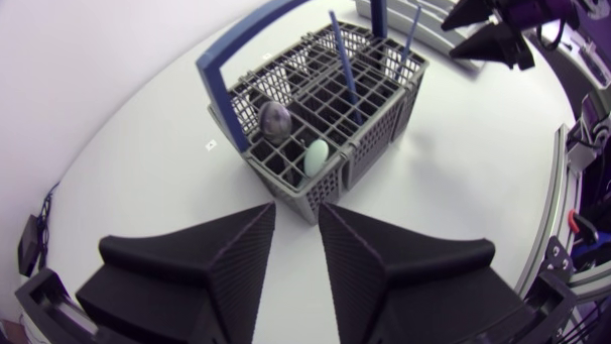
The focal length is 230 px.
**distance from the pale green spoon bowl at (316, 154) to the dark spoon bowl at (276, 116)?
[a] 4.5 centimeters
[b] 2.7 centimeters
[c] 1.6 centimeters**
[a]

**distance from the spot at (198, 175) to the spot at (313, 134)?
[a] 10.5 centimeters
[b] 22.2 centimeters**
[b]

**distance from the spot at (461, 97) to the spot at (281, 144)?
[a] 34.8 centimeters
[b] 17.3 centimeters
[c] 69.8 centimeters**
[a]

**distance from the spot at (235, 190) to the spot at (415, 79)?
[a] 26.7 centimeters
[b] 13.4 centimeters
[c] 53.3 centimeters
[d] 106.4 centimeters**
[a]

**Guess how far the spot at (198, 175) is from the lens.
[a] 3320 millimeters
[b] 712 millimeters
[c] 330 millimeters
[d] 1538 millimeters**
[c]

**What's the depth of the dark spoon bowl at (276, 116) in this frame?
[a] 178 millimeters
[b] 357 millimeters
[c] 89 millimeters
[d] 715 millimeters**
[a]

